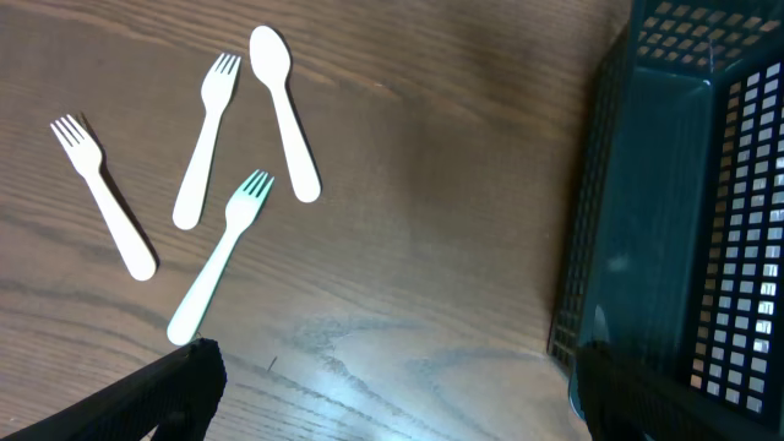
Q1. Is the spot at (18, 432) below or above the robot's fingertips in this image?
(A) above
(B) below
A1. B

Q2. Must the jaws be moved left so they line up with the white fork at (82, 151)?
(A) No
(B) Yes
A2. B

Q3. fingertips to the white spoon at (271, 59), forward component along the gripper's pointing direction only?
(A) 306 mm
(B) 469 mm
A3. A

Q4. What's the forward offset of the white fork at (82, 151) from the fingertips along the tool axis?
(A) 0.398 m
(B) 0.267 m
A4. B

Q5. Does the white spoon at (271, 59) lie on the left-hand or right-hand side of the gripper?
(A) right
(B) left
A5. B

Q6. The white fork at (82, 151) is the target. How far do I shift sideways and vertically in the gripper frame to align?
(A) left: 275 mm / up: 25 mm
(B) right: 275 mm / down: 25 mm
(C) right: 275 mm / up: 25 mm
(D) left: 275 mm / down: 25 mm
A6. D

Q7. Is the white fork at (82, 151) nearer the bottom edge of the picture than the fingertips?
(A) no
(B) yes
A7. A

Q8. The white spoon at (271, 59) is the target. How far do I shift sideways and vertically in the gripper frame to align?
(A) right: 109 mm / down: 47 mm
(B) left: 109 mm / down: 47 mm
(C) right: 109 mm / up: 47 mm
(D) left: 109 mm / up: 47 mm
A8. D

